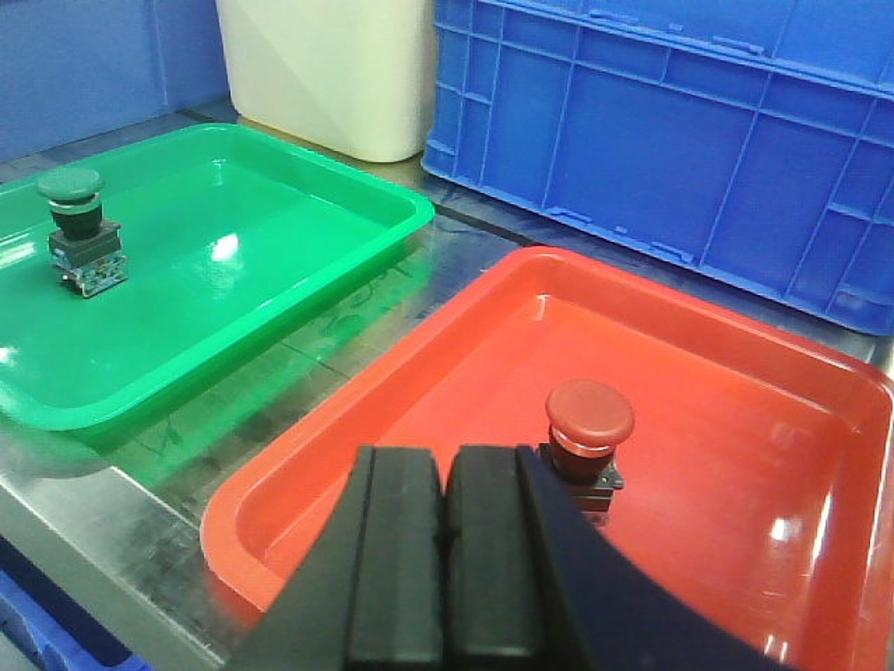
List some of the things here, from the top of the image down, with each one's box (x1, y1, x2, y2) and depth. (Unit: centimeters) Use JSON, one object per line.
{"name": "blue plastic crate", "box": [423, 0, 894, 334], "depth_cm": 48.7}
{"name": "white plastic container", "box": [217, 0, 436, 162], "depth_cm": 61.7}
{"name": "blue plastic crate", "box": [0, 0, 228, 161], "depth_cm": 61.6}
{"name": "green plastic tray", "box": [0, 124, 434, 431], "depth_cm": 54.1}
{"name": "green push button", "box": [36, 166, 105, 203], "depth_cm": 41.8}
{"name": "red plastic tray", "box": [203, 247, 894, 671], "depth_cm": 36.6}
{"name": "red push button", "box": [546, 379, 634, 477], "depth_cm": 29.3}

